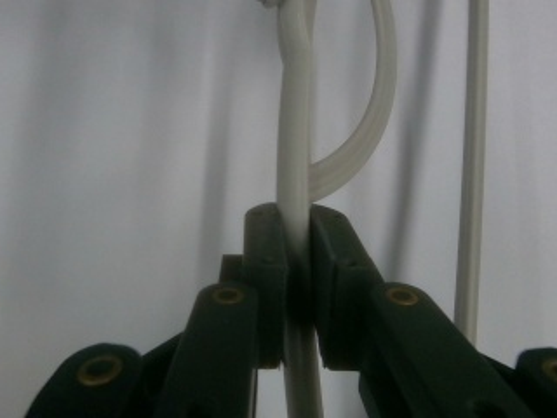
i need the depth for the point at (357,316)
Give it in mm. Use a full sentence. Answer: Looking through the camera, the point at (357,316) is about 73 millimetres away.
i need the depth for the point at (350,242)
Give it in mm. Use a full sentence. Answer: Looking through the camera, the point at (350,242) is about 82 millimetres away.
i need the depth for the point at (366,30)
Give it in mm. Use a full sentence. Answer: Looking through the camera, the point at (366,30) is about 207 millimetres away.
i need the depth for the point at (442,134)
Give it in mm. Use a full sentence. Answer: Looking through the camera, the point at (442,134) is about 204 millimetres away.
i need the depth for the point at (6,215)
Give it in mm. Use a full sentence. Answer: Looking through the camera, the point at (6,215) is about 163 millimetres away.
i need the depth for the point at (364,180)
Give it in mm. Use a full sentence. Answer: Looking through the camera, the point at (364,180) is about 193 millimetres away.
